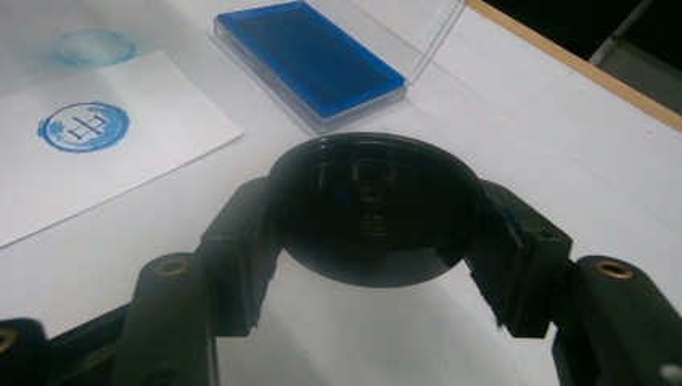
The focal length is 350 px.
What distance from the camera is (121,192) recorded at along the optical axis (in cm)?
17.8

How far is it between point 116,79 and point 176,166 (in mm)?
87

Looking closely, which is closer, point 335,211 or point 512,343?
point 335,211

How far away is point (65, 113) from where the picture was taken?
0.202 meters

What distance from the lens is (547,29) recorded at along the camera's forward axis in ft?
4.901

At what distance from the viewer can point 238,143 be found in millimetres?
214

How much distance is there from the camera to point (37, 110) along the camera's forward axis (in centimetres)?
19.9

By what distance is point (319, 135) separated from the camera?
0.765 feet

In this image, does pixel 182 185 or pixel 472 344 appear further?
pixel 182 185

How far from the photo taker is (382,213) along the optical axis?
8.9 cm

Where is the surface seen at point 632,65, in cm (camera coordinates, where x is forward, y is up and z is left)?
(133.1, 48.9, -112.2)

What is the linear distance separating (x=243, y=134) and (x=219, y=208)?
58 millimetres

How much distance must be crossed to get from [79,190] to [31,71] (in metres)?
0.106

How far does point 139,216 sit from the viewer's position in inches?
6.77

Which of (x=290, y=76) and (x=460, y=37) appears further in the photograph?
(x=460, y=37)

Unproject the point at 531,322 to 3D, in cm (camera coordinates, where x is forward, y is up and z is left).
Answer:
(6.9, -2.6, -3.8)

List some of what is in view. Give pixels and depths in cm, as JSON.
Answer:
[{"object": "paper", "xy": [121, 171], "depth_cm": 18.6}, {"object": "round black cap", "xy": [373, 203], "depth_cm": 9.1}]

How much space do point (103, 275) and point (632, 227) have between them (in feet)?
1.046
